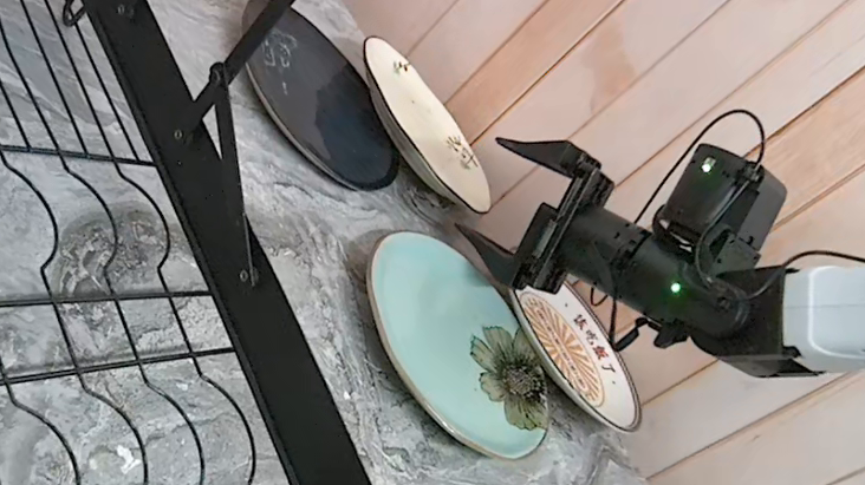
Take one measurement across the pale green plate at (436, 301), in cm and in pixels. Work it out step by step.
Real span ≈ 19.6 cm
Edges: (382, 241), (532, 450)
Apparent span = √((532 - 382)² + (450 - 241)²) = 257 px
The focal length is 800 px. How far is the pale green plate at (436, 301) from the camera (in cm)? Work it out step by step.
Distance = focal length × real span / apparent span = 800 × 19.6 / 257 = 61.0 cm
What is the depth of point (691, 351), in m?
0.796
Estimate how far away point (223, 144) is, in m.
0.449
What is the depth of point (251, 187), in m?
0.589
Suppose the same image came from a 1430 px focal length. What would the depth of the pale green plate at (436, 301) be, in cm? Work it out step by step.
Distance = focal length × real span / apparent span = 1430 × 19.6 / 257 = 109.1 cm
